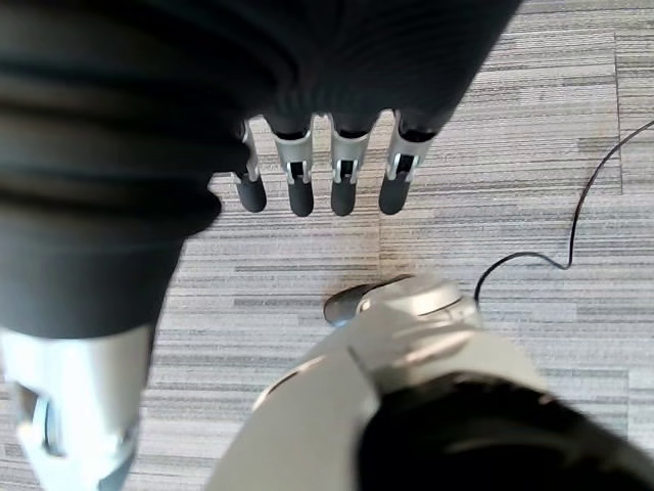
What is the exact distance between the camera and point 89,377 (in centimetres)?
12.0

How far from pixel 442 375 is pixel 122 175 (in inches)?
9.37

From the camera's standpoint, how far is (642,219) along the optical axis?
60.8 cm

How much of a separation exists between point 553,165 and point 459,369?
0.582 m

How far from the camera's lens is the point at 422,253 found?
0.651 m

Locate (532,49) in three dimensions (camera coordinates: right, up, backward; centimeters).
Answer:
(43.4, 41.5, -63.1)

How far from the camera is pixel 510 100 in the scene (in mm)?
635

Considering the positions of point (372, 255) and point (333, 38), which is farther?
point (372, 255)

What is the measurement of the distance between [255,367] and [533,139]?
0.726 metres

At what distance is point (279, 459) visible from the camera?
0.493 feet

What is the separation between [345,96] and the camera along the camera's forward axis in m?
0.113

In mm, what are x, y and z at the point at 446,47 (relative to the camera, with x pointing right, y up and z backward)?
(40, 64, -97)

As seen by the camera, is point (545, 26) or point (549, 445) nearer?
point (549, 445)

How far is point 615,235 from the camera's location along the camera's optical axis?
61.4 centimetres

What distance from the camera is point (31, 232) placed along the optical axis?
8.3cm

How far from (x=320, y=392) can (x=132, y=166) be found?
6.02 inches

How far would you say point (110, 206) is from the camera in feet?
0.285

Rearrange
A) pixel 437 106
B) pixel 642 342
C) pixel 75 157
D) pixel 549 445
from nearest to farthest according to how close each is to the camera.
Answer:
pixel 75 157 → pixel 437 106 → pixel 549 445 → pixel 642 342

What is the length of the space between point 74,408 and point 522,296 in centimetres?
71.6

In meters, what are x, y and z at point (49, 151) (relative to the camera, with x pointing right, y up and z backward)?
(-0.062, 0.026, -0.076)

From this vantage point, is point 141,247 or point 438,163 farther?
point 438,163

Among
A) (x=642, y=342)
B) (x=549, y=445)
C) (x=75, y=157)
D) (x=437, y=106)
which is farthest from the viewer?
(x=642, y=342)
